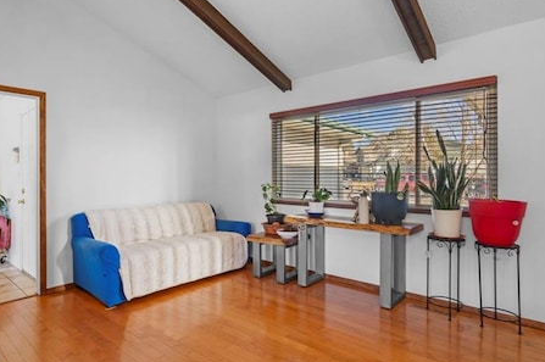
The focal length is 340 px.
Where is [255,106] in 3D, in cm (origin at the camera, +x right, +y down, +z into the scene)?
(-25, -103, 473)

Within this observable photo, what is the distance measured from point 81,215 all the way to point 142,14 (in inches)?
90.4

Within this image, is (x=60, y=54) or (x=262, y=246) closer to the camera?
(x=60, y=54)

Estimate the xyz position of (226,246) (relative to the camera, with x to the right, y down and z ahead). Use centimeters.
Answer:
(-58, 80, 413)

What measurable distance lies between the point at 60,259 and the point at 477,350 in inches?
150

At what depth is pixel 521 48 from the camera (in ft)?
9.69

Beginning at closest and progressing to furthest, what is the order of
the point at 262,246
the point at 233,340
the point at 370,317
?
the point at 233,340 → the point at 370,317 → the point at 262,246

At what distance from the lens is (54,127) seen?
342 centimetres

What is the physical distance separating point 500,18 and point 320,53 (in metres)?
1.54

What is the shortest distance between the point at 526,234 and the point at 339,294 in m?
1.65

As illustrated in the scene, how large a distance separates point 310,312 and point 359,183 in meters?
1.51

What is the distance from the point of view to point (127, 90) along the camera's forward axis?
4.06 m

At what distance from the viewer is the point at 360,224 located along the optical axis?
3.32 meters

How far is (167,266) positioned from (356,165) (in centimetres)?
231

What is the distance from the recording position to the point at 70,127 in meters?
3.55

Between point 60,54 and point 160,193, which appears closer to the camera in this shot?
point 60,54

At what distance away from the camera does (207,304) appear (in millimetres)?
3232

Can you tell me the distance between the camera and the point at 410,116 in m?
3.51

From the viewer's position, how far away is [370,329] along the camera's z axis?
9.23 feet

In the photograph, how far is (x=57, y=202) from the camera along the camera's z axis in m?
3.45

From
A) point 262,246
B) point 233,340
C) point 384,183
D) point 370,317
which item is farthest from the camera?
point 262,246

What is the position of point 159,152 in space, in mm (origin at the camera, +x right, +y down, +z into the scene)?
(-1519, -373, 4443)

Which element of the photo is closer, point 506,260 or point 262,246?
point 506,260
